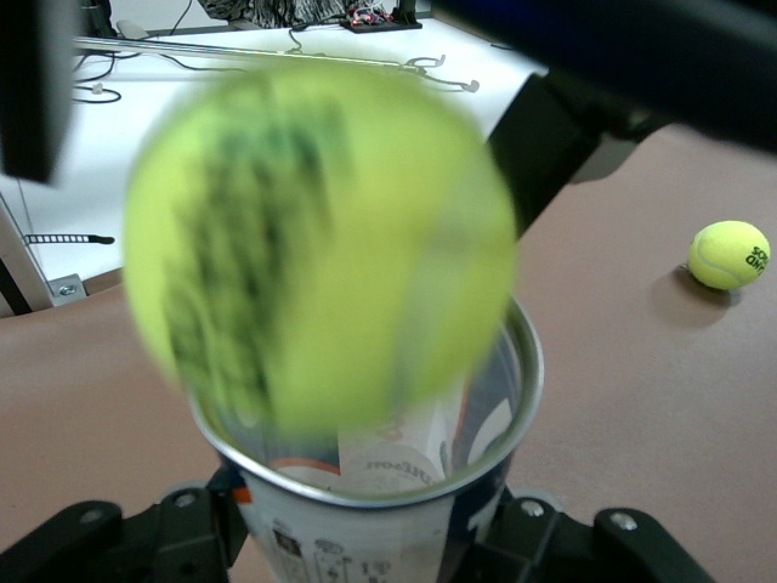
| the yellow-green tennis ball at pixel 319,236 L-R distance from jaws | left by 0.2 cm |
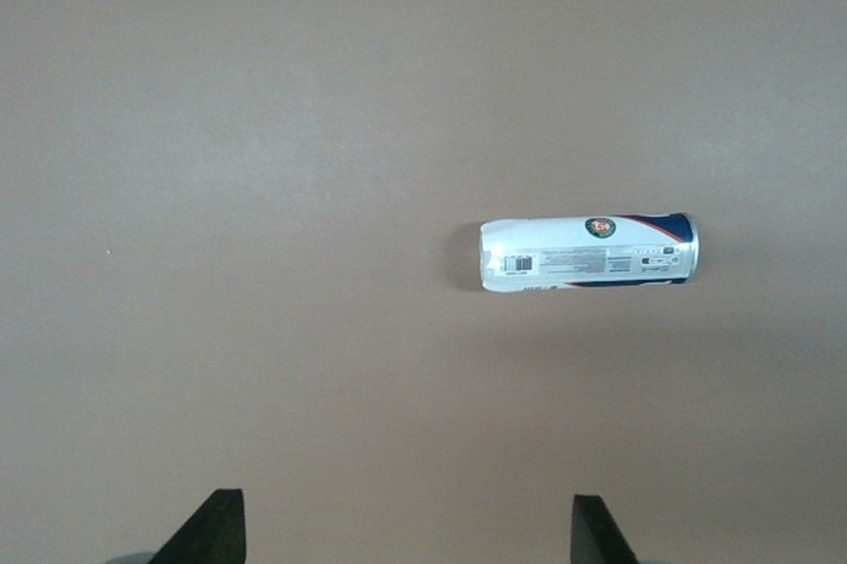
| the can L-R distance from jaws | right by 18.8 cm |
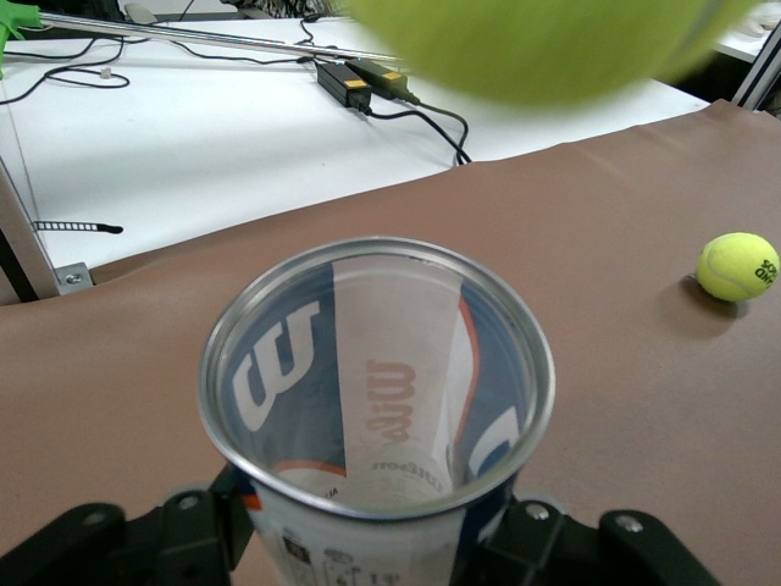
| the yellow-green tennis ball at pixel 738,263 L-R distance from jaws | right by 33.0 cm |
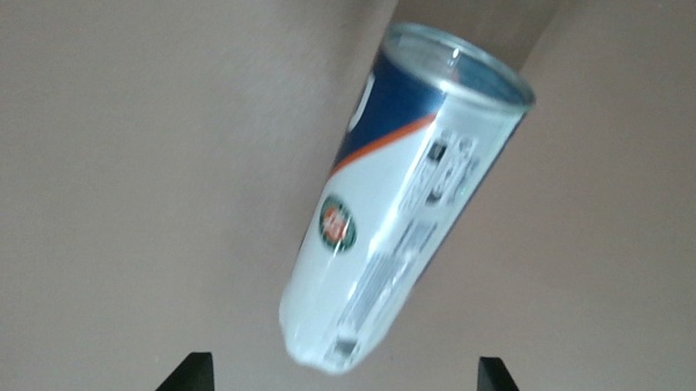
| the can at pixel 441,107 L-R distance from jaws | right by 3.7 cm |
